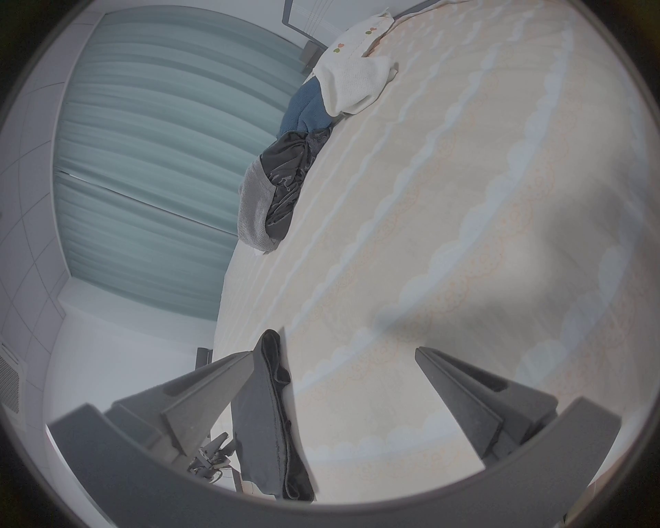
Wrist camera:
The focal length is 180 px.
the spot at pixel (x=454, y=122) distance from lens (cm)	10.5
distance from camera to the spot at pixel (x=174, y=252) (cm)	151.7
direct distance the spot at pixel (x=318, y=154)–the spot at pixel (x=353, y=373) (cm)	40.1
